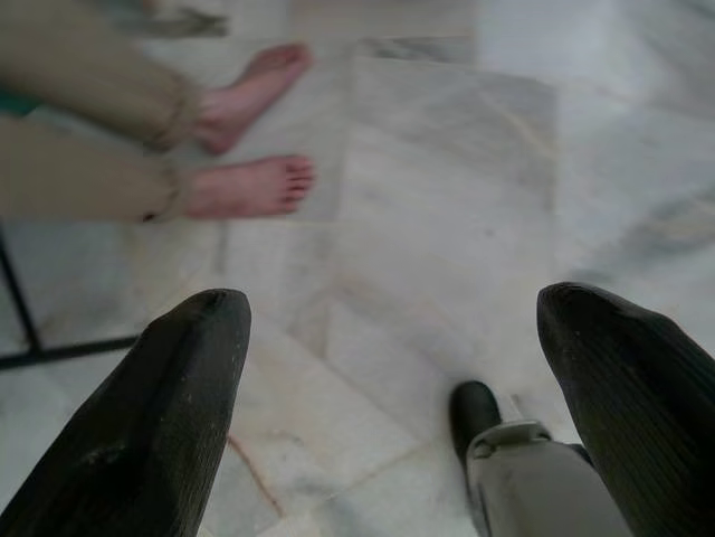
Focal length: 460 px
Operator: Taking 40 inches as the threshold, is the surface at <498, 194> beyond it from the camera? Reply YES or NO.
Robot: NO
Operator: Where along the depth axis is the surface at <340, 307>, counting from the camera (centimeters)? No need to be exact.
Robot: Roughly 69 centimeters.
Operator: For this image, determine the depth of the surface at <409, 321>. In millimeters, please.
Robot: I'd say 673 millimeters.
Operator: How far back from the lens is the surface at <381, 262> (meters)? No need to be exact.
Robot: It's roughly 0.69 meters from the lens.
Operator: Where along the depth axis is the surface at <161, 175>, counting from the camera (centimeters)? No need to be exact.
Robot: Approximately 61 centimeters.
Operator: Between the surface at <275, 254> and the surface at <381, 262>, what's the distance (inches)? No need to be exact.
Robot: Looks like 7 inches.
